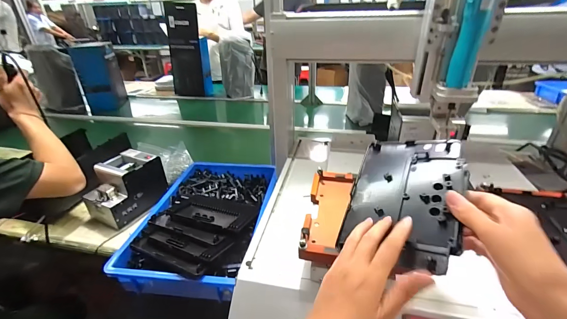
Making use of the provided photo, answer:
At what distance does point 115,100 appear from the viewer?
1.752 meters

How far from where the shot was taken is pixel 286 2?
6.927 feet

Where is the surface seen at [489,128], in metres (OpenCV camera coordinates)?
(1.428, -0.215, 1.936)

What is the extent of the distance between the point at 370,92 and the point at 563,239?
0.989 m

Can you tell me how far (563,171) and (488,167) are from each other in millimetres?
161

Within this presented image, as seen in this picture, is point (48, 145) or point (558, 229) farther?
point (48, 145)

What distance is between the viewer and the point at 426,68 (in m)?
0.519

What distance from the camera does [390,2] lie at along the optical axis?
22.35 inches

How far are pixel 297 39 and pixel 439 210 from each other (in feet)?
1.514

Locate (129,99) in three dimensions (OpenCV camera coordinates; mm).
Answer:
(-1030, -402, 1873)

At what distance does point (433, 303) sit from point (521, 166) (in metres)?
0.508

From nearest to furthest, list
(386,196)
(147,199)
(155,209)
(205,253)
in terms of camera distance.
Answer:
(386,196), (205,253), (155,209), (147,199)

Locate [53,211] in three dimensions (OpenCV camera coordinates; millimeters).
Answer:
(-620, 140, 755)

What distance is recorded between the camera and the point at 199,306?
1.180 metres

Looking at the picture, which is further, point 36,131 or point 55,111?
point 55,111

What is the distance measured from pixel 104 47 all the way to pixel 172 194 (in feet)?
4.485

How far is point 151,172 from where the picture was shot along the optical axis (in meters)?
0.812

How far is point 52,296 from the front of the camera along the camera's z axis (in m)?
0.766

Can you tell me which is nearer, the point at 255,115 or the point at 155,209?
the point at 155,209

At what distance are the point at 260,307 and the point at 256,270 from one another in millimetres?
58

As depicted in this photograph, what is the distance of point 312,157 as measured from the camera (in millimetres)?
752

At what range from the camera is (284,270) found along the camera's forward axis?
0.444m

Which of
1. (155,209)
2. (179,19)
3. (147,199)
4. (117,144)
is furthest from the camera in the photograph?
(179,19)
